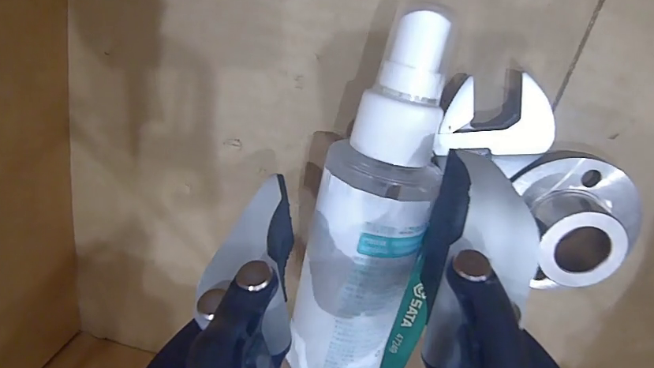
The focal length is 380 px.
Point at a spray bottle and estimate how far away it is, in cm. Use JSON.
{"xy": [381, 176], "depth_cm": 11.2}
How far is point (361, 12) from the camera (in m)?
0.12
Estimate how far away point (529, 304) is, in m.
0.16
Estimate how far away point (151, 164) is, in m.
0.14
